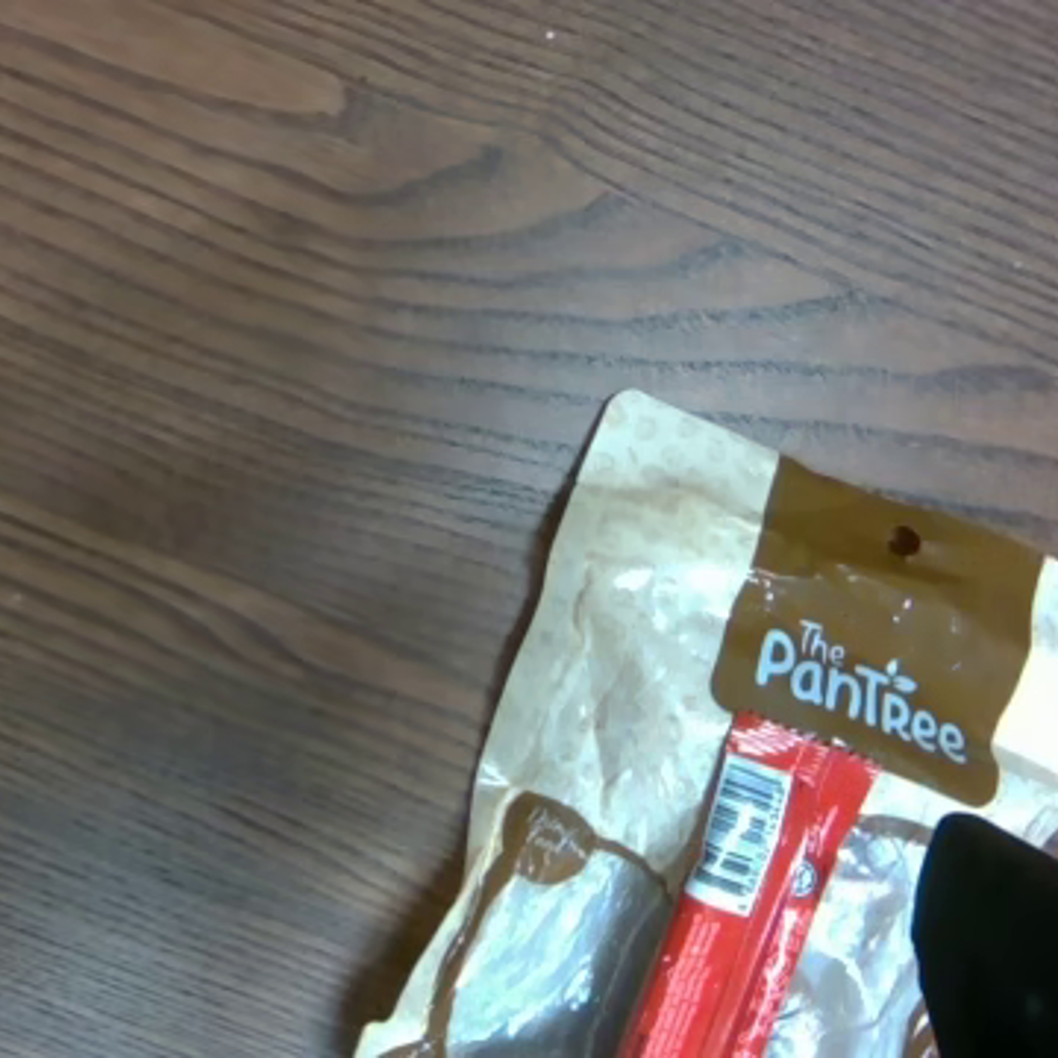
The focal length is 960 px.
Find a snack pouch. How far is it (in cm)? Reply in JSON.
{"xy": [792, 601], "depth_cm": 21.9}
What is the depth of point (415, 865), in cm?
24.2
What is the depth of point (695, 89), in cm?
22.8
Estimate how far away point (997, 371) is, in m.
0.234
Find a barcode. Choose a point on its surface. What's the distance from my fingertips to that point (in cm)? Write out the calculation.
Where the fingertips would meet: pixel (390, 869), depth: about 9.5 cm
Barcode: pixel (753, 789), depth: about 21.0 cm
Forward = object depth - fingertip depth = 21.0 - 9.5 = 11.5 cm
Right of the fingertips: about 7.9 cm
Down from the fingertips: about 2.3 cm
Total distance = sqrt(forward^2 + right^2 + down^2) = sqrt(11.5^2 + 7.9^2 + 2.3^2) = 14.1 cm
